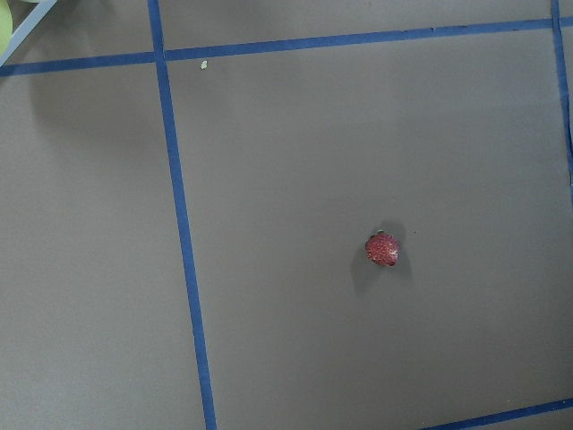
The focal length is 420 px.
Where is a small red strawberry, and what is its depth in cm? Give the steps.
Pixel: (382, 248)
Edges: (382, 231), (382, 265)
Apparent span = 265 − 231 = 34 px
Real span ≈ 3.2 cm
Distance from the camera = focal length × real span / apparent span = 420 × 3.2 / 34 = 39.5 cm
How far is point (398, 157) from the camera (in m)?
0.410
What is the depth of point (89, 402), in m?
0.382
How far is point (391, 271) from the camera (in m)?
0.412
